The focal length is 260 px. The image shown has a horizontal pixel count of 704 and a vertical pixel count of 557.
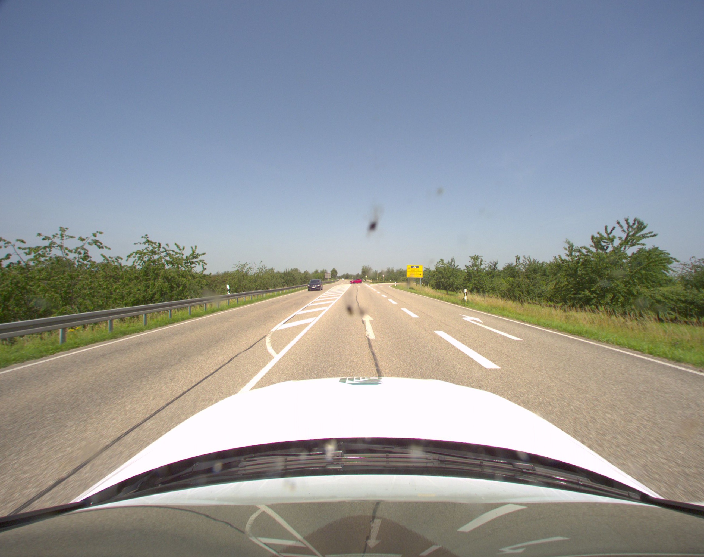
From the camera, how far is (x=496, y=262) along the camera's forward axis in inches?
2494

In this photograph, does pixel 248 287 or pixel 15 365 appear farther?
pixel 248 287

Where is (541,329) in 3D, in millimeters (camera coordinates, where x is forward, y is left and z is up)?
(8462, -5932, -1671)

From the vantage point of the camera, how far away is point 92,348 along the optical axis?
21.7ft

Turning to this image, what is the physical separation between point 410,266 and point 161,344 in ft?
112

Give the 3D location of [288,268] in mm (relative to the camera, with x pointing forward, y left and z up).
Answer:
(66816, 17399, 1993)

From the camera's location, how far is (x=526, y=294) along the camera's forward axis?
1126 inches

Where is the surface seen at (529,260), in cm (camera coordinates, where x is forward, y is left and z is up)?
(6729, -4398, 420)

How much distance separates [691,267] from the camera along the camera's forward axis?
114 ft

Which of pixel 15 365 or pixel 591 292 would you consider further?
pixel 591 292

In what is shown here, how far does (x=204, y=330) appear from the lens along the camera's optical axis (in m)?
8.63

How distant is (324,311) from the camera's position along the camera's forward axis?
13268 mm

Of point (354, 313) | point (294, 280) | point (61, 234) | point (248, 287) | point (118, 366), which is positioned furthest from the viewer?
point (294, 280)

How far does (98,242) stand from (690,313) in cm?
4126

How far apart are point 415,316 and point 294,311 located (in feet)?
19.7

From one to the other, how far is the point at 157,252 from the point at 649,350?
27544 millimetres

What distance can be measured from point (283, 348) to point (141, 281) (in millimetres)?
22140

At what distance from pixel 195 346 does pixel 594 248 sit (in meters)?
29.0

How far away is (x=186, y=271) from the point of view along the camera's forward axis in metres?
22.4

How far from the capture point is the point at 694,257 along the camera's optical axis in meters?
37.0

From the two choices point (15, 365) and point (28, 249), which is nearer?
point (15, 365)

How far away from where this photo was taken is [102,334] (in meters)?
8.29

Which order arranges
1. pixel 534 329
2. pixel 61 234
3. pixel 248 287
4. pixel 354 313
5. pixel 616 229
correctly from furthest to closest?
pixel 248 287
pixel 616 229
pixel 61 234
pixel 354 313
pixel 534 329
